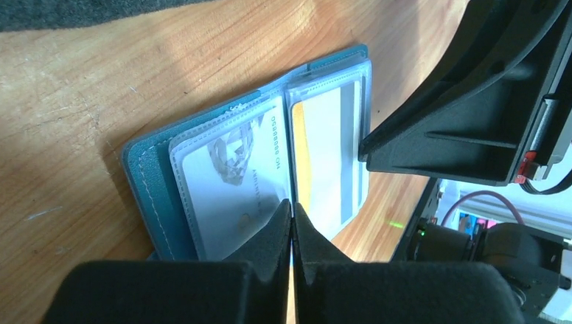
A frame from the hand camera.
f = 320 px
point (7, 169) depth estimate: 0.076 m.
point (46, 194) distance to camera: 0.083 m.
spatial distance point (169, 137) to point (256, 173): 0.042 m.
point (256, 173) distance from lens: 0.134 m.
